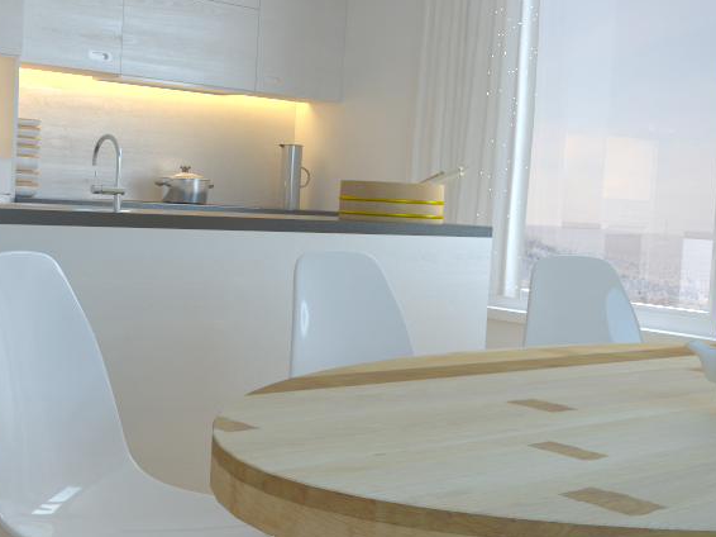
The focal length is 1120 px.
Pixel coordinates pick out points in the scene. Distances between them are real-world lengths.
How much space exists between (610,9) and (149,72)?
2.14 m

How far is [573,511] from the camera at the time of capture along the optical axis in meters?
1.11

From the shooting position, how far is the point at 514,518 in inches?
42.5

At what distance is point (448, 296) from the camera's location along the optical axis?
3.92 m

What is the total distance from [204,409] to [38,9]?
2477 millimetres

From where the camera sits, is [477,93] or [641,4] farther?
[477,93]

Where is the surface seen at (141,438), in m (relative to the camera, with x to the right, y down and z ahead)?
(-0.61, 0.48, 3.10)

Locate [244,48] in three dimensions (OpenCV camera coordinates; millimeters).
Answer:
(-579, -1121, 5694)

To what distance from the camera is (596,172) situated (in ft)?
16.6

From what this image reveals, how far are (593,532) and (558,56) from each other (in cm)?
438

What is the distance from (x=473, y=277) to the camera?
158 inches

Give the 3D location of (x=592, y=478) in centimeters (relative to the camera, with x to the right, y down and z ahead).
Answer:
(26, 23, 126)

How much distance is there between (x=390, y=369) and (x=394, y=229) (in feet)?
5.81

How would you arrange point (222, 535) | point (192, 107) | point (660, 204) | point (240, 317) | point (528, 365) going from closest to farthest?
point (222, 535)
point (528, 365)
point (240, 317)
point (660, 204)
point (192, 107)

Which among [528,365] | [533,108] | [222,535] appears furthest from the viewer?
[533,108]

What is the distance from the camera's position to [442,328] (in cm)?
391

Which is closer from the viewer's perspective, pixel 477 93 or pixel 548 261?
pixel 548 261

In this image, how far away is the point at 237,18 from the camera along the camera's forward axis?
5644 millimetres

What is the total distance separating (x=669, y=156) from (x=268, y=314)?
2210mm

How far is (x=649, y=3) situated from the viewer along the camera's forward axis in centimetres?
487

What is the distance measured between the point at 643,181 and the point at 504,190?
0.66 meters

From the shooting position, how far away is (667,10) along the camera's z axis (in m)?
4.81

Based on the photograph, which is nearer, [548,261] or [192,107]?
[548,261]
